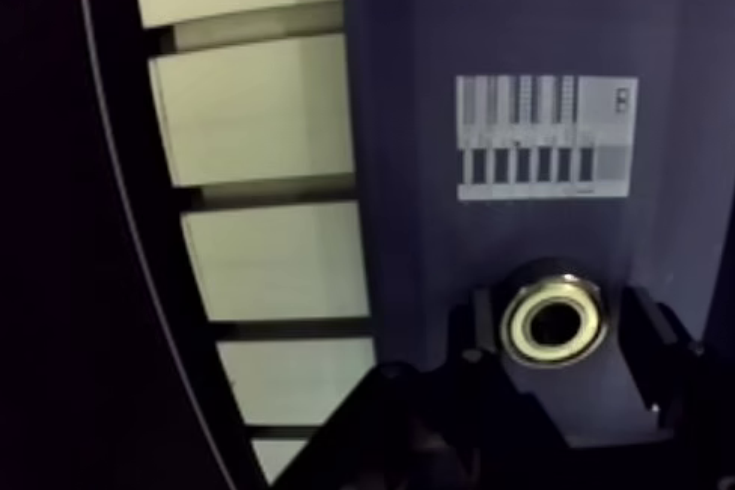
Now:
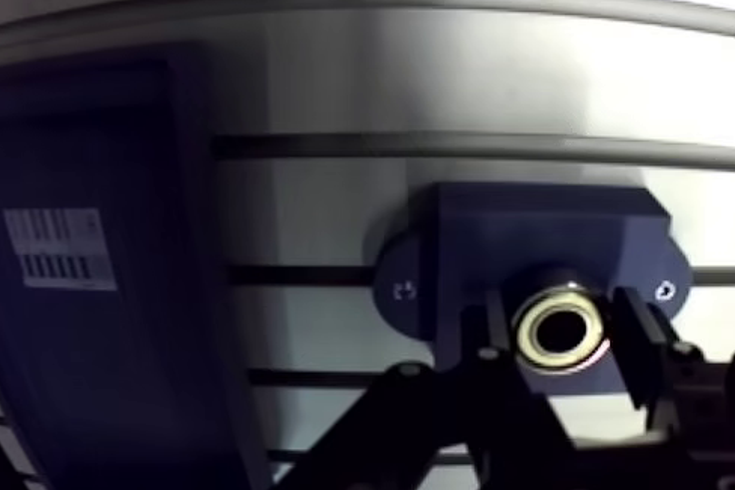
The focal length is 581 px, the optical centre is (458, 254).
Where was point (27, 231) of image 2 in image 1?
[498, 110]
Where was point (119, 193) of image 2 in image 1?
[677, 61]
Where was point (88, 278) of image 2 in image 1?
[586, 180]
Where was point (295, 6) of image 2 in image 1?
out of view
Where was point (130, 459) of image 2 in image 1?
hidden
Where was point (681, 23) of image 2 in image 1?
out of view
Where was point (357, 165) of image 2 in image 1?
out of view
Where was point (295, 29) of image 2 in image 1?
out of view
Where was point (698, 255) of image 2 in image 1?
out of view
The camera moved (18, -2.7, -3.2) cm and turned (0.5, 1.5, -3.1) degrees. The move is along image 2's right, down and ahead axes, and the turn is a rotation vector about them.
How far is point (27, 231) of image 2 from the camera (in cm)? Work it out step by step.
In image 1: (498, 110)
Lens distortion: too large to triangulate
Depth by eye ≈ 18.3 cm
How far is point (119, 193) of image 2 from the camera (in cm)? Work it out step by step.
In image 1: (677, 61)
Lens distortion: too large to triangulate
Depth by eye ≈ 17.9 cm
